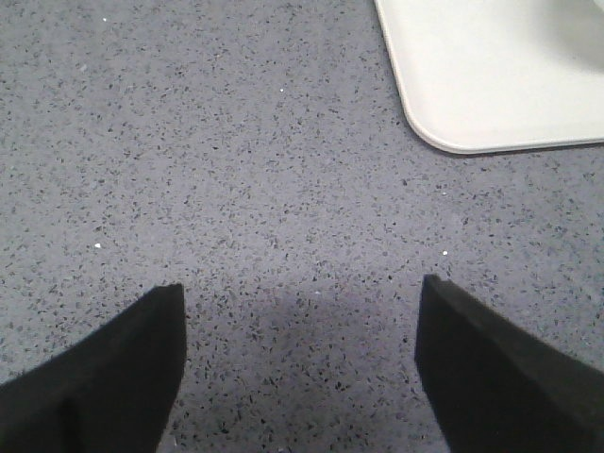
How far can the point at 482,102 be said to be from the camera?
302 mm

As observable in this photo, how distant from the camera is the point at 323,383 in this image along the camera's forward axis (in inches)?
8.79

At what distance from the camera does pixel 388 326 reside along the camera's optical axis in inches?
9.31

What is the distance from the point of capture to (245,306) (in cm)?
23.8

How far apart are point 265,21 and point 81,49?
124 millimetres

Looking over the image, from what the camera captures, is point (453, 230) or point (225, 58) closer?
point (453, 230)

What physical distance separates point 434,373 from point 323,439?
0.425 ft

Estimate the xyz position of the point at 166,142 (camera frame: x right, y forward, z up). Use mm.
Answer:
(-82, 279, 38)

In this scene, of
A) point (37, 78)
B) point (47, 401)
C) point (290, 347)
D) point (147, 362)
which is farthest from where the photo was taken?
point (37, 78)

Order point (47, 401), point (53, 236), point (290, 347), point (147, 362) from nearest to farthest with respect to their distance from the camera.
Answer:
point (47, 401)
point (147, 362)
point (290, 347)
point (53, 236)

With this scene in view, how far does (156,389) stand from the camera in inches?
3.59

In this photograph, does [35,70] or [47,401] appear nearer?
[47,401]

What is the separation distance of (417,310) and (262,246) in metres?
0.088

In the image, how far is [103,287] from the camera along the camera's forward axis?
239 millimetres

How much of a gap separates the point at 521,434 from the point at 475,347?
0.057ft

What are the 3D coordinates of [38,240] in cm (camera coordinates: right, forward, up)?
(-14.1, 24.9, -1.8)

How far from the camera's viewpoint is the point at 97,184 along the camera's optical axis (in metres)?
0.265

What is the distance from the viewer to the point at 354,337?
0.233 m

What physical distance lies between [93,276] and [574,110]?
306 mm

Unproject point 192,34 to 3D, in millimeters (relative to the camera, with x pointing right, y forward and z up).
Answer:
(-75, 318, 117)

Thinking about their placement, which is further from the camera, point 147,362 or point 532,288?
point 532,288

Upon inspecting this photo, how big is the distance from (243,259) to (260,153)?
68 mm

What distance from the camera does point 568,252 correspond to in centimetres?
25.9
